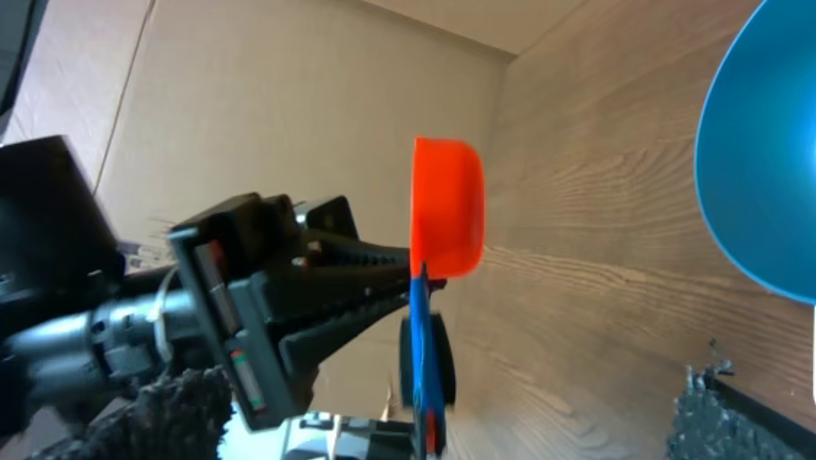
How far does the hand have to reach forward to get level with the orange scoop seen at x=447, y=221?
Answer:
0.098 m.
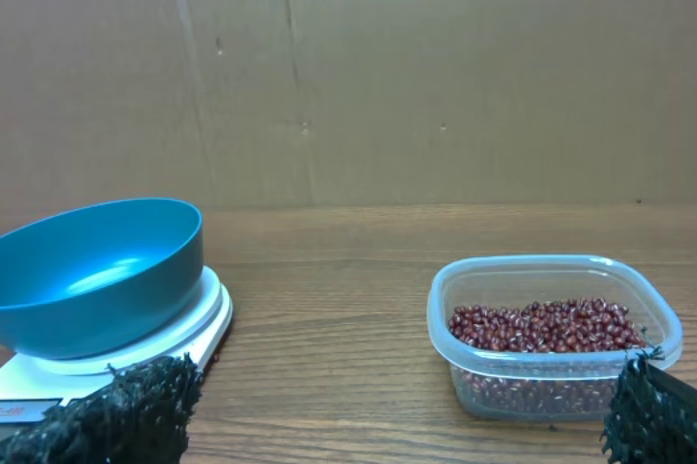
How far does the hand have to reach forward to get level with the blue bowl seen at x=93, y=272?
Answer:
0.269 m.
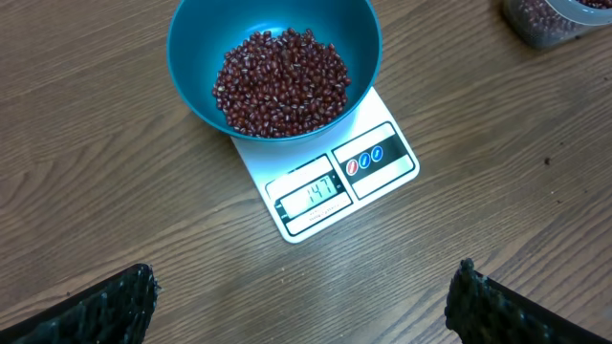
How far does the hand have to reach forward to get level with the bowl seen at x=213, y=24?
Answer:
0.241 m.
